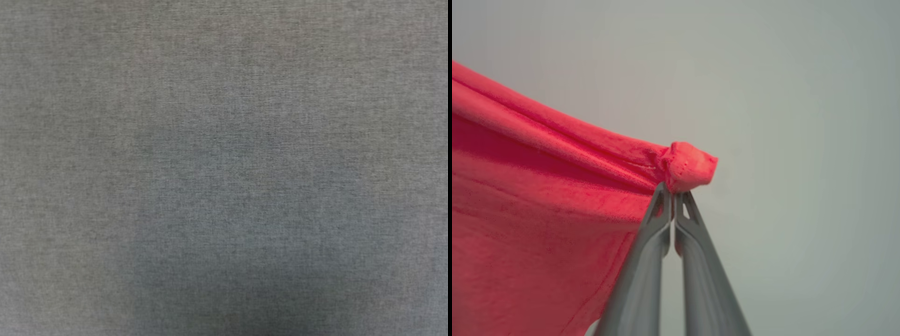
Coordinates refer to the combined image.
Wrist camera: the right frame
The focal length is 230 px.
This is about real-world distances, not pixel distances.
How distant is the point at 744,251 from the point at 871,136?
0.566 ft

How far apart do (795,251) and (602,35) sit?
0.29 m

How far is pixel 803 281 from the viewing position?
0.30 m

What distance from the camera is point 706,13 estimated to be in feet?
0.58

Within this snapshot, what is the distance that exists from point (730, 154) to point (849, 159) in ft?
0.35

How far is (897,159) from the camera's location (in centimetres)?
21.1

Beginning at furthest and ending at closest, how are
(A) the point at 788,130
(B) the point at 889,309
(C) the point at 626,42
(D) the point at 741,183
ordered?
1. (B) the point at 889,309
2. (D) the point at 741,183
3. (A) the point at 788,130
4. (C) the point at 626,42

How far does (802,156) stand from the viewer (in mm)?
215

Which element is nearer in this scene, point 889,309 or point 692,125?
point 692,125

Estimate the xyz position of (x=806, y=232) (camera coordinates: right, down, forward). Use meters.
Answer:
(0.137, 0.068, 0.246)

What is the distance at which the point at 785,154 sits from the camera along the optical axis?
215mm

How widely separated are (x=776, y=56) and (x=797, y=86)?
31 mm

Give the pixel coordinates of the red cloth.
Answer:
(483, 195)

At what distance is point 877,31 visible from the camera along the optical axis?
17.7cm

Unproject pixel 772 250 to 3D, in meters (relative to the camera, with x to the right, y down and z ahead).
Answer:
(0.111, 0.095, 0.269)

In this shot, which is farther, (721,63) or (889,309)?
(889,309)

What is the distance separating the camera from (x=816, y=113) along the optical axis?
201mm

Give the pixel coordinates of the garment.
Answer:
(689, 166)

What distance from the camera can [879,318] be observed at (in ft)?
0.95
